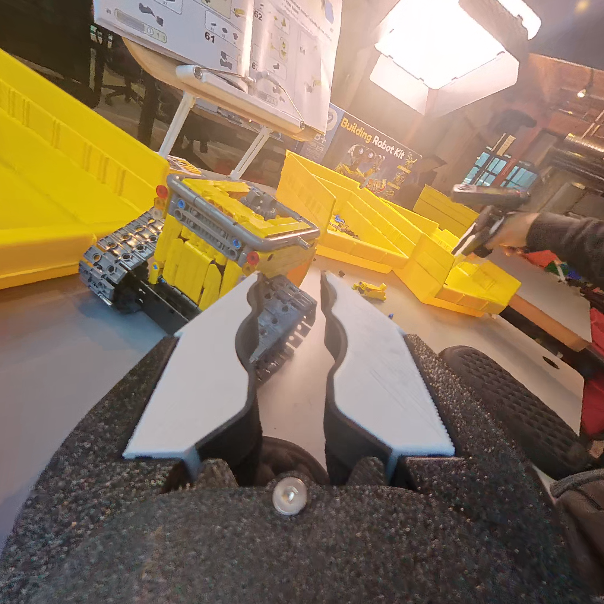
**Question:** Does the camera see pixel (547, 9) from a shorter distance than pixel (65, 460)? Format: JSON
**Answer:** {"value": false}

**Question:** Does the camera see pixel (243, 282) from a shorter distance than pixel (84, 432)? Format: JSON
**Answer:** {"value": false}

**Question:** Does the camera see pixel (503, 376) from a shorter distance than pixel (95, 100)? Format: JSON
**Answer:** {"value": true}

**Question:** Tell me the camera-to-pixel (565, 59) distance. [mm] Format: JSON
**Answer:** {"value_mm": 3044}

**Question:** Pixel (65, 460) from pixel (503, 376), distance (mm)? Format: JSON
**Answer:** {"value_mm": 489}

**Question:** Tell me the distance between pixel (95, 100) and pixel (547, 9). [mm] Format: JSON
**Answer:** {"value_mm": 4176}

